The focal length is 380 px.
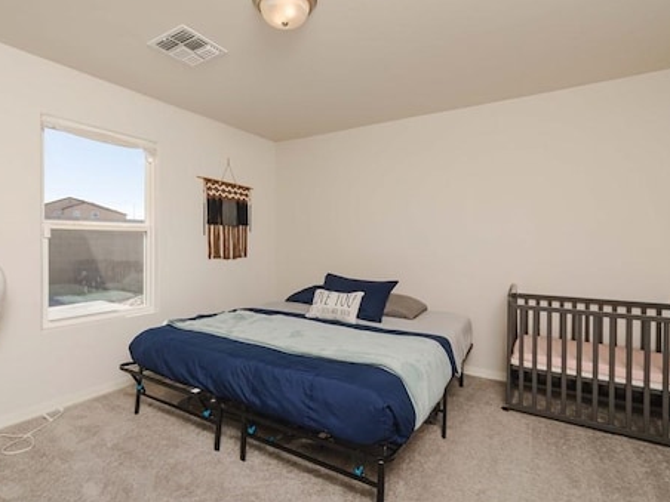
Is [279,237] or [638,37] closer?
[638,37]

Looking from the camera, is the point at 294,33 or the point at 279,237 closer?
the point at 294,33

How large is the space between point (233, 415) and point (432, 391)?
1.12 meters

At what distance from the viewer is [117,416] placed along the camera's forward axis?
2.54 metres

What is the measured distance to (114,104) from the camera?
286 centimetres

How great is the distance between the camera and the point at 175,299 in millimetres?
3436

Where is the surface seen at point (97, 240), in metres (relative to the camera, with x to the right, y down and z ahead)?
(-1.93, -0.09, 2.92)

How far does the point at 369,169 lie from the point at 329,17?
6.84ft

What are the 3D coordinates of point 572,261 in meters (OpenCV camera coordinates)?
(1.92, 0.07, 3.18)

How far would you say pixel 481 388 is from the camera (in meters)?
3.26

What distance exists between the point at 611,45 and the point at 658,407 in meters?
2.45

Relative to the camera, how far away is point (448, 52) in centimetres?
249

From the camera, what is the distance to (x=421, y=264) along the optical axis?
3.81m

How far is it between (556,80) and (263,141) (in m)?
2.99

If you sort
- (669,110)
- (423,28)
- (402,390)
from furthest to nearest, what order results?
(669,110) → (423,28) → (402,390)

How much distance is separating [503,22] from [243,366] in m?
2.45

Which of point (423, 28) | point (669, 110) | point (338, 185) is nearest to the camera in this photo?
point (423, 28)

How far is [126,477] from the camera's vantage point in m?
1.92

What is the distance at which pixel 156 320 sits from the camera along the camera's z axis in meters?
3.27

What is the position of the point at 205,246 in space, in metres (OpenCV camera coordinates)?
(-1.33, -0.05, 3.73)

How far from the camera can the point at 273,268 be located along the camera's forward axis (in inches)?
186

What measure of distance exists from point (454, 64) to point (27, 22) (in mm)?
2715

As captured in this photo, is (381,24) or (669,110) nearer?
(381,24)
